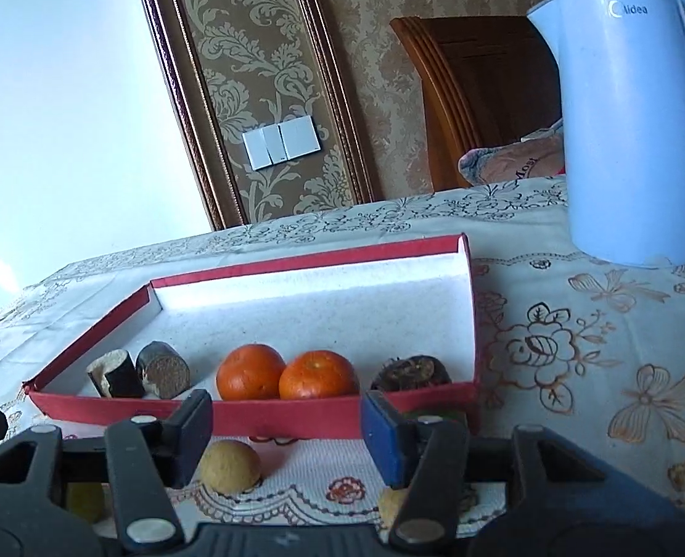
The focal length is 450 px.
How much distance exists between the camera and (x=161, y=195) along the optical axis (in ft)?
3.196

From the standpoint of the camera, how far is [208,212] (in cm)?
98.9

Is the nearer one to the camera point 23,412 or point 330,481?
point 330,481

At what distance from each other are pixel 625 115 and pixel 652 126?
24 mm

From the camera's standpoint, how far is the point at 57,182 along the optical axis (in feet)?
2.887

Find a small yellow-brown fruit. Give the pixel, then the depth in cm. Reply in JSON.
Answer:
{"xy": [230, 466], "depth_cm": 20.2}

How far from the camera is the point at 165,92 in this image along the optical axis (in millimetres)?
906

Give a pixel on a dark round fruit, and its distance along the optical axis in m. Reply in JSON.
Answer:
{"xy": [411, 375], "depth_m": 0.230}

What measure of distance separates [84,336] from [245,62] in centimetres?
81.0

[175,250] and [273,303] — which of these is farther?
[175,250]

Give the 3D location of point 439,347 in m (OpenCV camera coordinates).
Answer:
(0.063, 0.044, 0.289)

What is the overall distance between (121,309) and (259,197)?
0.675 m

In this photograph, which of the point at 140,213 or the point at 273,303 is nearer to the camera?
the point at 273,303

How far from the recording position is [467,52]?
1196 millimetres

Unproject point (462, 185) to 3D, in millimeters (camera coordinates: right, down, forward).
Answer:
(324, -248, 1191)

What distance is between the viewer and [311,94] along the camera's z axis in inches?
41.31

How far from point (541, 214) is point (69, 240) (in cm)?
96.2

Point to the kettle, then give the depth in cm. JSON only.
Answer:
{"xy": [645, 131], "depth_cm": 28.5}

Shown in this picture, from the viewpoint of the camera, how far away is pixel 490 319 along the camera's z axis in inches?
12.04

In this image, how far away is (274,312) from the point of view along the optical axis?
390mm
